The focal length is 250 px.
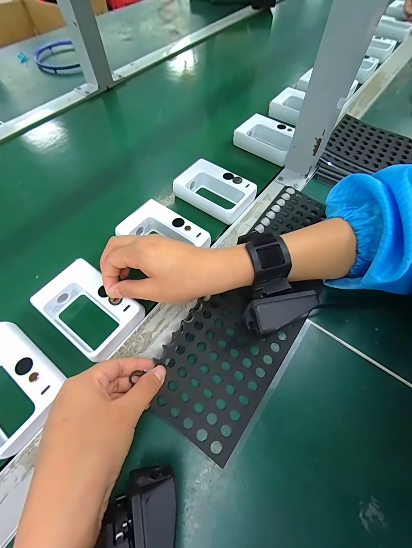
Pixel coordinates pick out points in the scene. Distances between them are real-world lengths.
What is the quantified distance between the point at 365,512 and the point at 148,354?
20.3 cm

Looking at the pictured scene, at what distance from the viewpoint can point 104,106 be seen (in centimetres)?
49.8

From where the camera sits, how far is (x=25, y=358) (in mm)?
214

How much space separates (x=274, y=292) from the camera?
0.725 ft

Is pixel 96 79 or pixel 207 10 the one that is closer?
pixel 96 79

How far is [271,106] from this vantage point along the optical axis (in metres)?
0.426

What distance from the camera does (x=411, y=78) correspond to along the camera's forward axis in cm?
50.9

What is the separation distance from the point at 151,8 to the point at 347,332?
2.886ft

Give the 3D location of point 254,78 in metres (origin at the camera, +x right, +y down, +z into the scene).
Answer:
(0.149, -0.600, 0.763)

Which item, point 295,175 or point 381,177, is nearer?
point 381,177

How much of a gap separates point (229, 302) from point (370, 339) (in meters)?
0.142

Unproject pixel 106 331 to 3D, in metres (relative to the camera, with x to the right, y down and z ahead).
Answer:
(-0.099, 0.057, 0.247)

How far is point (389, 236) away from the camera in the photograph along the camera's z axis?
20.4 cm

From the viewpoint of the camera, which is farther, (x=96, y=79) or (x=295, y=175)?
(x=96, y=79)

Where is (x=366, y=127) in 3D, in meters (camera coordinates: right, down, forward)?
(0.251, -0.230, 0.390)

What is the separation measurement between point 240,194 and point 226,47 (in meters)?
0.657

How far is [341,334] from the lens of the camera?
0.248 meters

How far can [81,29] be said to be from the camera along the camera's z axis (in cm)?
38.7

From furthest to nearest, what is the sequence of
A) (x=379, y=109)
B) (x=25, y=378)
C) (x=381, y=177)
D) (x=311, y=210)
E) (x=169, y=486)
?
(x=379, y=109) → (x=311, y=210) → (x=381, y=177) → (x=25, y=378) → (x=169, y=486)

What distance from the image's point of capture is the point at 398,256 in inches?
8.22

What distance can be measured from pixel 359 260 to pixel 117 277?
22.7 cm

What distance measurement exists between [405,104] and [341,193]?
1.218 ft

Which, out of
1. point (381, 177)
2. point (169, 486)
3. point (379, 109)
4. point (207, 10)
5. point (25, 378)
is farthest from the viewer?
point (207, 10)
